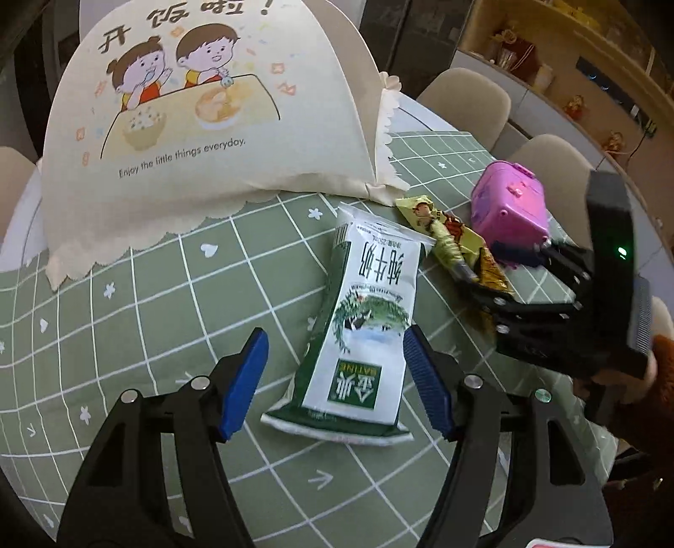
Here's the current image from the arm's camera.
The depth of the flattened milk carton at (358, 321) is 0.152 m.
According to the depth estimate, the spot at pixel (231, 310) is 0.168 m from the camera.
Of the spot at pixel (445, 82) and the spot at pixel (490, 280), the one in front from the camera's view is the spot at pixel (490, 280).
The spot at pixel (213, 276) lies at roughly 0.179 m from the camera.
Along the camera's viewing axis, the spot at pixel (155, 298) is 0.159 m out.
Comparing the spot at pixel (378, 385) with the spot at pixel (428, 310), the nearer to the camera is the spot at pixel (378, 385).
